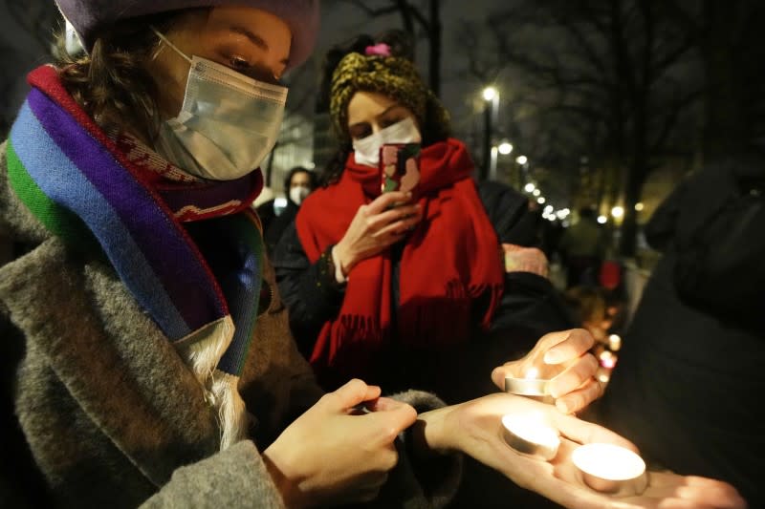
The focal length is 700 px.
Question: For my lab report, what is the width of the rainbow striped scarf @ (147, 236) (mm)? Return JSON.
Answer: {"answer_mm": 188}

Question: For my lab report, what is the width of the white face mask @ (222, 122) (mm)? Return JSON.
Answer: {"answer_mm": 146}

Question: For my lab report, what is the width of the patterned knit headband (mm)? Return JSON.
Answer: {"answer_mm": 179}

